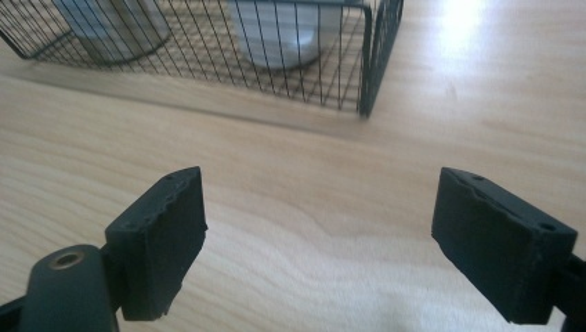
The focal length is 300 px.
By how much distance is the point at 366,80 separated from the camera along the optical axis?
18.8 centimetres

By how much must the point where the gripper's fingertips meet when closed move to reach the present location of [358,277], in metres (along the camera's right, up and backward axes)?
(0.024, -0.049, -0.035)

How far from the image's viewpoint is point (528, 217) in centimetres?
6.6

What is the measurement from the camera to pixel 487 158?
18.0 cm

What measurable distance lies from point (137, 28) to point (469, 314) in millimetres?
339

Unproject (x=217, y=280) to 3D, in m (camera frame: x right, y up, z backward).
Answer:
(-0.039, -0.060, -0.156)

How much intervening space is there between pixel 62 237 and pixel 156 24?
0.739 ft

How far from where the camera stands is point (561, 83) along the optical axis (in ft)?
0.689

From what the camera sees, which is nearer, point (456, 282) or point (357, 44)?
point (456, 282)

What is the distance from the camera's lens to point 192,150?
8.47 inches

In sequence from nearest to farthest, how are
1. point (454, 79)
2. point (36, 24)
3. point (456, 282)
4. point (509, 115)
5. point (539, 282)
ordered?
point (539, 282) → point (456, 282) → point (509, 115) → point (454, 79) → point (36, 24)

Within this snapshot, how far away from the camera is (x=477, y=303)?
13.4 centimetres

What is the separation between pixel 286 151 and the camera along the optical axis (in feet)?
0.668

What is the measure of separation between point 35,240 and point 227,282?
0.130m

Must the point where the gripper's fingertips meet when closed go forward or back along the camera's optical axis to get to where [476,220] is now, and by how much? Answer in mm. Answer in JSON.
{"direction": "back", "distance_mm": 34}

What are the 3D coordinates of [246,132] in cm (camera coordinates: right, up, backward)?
(-3.3, 2.4, -22.0)

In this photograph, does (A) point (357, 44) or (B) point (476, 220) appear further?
(A) point (357, 44)

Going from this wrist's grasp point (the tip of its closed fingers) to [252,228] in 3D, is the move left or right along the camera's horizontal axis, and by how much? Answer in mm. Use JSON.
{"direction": "left", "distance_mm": 32}

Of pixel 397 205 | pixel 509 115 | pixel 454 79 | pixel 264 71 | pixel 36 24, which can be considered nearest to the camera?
pixel 397 205

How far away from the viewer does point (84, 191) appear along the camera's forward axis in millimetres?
204

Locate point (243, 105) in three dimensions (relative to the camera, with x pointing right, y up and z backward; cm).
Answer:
(-3.8, 4.7, -23.9)

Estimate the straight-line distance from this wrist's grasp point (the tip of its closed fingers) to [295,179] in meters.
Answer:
0.077

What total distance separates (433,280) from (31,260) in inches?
8.77

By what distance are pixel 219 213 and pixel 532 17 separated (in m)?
0.314

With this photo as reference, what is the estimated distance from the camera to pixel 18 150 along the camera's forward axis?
24.0 centimetres

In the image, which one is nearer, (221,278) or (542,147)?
(221,278)

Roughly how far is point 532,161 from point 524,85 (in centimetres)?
7.3
